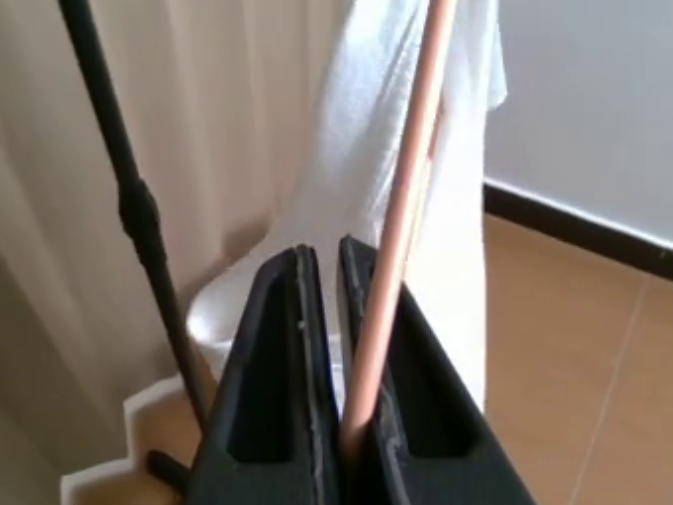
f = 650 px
The picture puts the point at (590, 323) at a depth of 1.53 m.
The point at (525, 290) is at a depth of 1.60 m.
The distance from the point at (185, 159) to the point at (648, 208) is 1.07 m.
From the look of it, the point at (575, 351) is 1.48 m from the camera.
Looking through the camera, the point at (648, 208) is about 1.56 m away.
The distance from the camera to the point at (66, 450) is 1.13 m.
